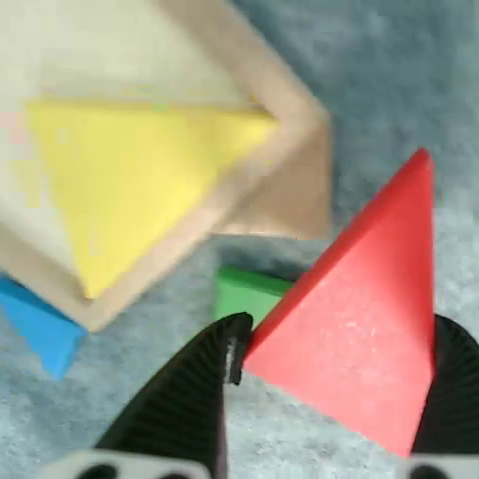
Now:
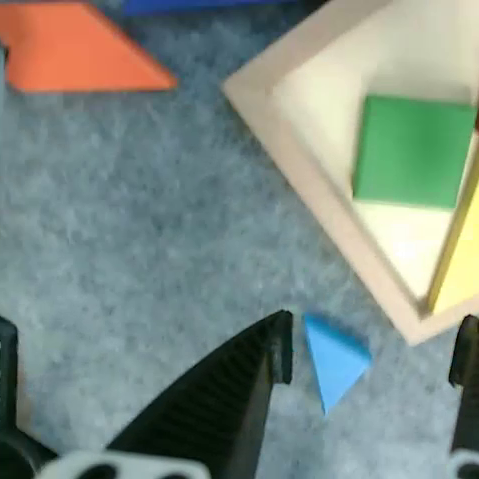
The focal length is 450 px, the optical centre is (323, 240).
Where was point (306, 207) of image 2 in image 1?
out of view
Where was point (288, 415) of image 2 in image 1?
[43, 377]
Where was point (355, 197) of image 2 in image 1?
out of view
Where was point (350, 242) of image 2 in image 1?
out of view
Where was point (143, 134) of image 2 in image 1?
out of view
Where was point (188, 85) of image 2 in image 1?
out of view
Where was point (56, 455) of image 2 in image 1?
out of view
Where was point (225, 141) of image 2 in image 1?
out of view
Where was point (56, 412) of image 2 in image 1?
out of view
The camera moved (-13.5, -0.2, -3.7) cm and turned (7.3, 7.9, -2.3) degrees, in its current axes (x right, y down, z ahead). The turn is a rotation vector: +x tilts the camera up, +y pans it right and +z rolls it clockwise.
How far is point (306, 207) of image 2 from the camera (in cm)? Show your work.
Same point in image 1: out of view, so can't triangulate
Depth by eye ≈ 16.6 cm
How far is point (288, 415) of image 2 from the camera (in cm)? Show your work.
Same point in image 1: (43, 377)
Lens distortion: small
With the camera's turn undone = (43, 377) rotated by (-7.3, -7.9, 2.3) degrees = (-78, 447)
Shift in x = -78 - 288 = -366 px
Pixels from centre = -78 - 323 = -401 px
Depth = (focal length × move right - pixels from centre × move ahead) / shift = (450 × (-13.5) - (-401) × (-3.7)) / (-366) = (-6075 - 1483.7) / (-366) = -7558.7 / (-366) = 20.7 cm
